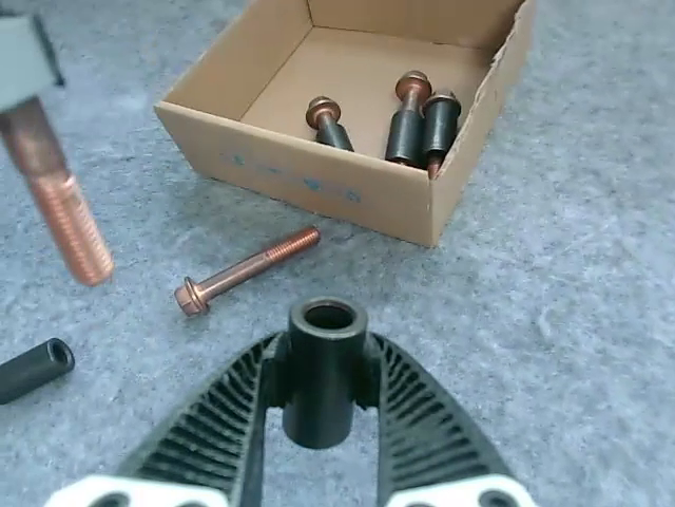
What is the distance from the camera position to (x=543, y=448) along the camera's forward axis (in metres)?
0.17

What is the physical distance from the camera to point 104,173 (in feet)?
0.99

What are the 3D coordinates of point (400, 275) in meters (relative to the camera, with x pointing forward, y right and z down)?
(0.222, 0.023, 0.010)

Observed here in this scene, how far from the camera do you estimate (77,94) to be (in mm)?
357

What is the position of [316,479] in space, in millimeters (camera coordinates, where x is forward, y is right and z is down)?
(182, -13, 86)

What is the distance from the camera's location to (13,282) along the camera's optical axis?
0.870 ft

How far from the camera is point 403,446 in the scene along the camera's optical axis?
8.7cm

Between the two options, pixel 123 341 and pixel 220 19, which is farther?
pixel 220 19

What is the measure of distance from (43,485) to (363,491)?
0.14 m

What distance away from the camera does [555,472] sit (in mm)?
168

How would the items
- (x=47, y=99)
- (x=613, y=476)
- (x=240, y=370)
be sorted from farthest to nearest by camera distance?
(x=47, y=99)
(x=613, y=476)
(x=240, y=370)

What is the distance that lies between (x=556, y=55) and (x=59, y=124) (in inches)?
13.16

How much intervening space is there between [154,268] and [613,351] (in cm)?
21.8

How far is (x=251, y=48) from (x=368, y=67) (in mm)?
73

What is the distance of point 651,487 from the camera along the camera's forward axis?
0.16m

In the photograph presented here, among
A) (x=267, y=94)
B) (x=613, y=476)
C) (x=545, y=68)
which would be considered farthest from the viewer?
(x=267, y=94)

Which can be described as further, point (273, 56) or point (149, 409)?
point (273, 56)

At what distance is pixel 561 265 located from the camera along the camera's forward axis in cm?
21.0

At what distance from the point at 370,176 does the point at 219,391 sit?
12.3 centimetres

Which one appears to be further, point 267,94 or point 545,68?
point 267,94

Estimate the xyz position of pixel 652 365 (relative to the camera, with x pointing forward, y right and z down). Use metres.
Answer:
(0.181, 0.114, 0.042)

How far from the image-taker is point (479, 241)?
224 mm
